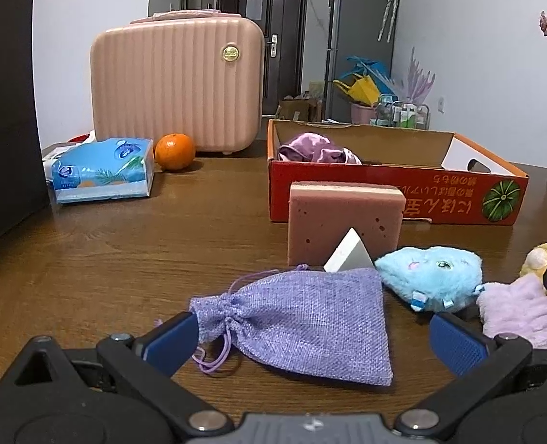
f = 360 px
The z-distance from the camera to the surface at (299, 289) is 22.1 cm.
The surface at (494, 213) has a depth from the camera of 38.8 cm.
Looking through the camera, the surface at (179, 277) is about 30.3 cm away.
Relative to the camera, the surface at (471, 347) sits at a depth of 9.4 cm.
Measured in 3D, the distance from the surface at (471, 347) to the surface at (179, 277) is 25.2 cm.
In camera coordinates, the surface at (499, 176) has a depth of 36.4 cm.
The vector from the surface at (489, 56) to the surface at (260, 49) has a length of 125.8 cm.
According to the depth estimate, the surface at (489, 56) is 124.6 cm from the camera.
